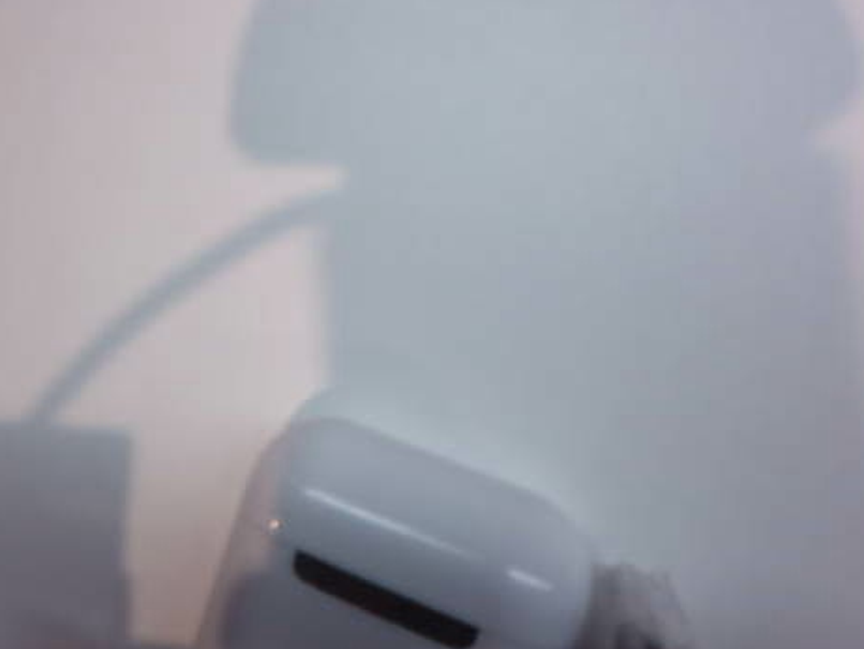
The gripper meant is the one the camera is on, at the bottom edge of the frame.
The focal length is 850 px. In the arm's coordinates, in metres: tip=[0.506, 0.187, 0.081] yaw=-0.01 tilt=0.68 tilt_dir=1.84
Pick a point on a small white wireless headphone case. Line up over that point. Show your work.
Small white wireless headphone case: pixel (398, 612)
Going straight down, the gripper lands at: (303, 619)
Error right in the image: about 0.012 m
Error up in the image: about 0.002 m
Image right, in the arm's axes = (cos(yaw), sin(yaw)) = (cos(-0.01), sin(-0.01)) = (1.000, -0.010)
Image up, in the arm's axes = (-sin(yaw), cos(yaw)) = (0.010, 1.000)
Move = error right * image right + error up * image up = 0.012 * (1.000, -0.010) + 0.002 * (0.010, 1.000) = (0.012, 0.002) m
New position = tip + move = (0.506, 0.187) + (0.012, 0.002) = (0.518, 0.189) m
Length of the move = sqrt(0.012^2 + 0.002^2) = 0.012 m
Lined up to begin with (within 0.02 m)? 0.012 < 0.02, so yes
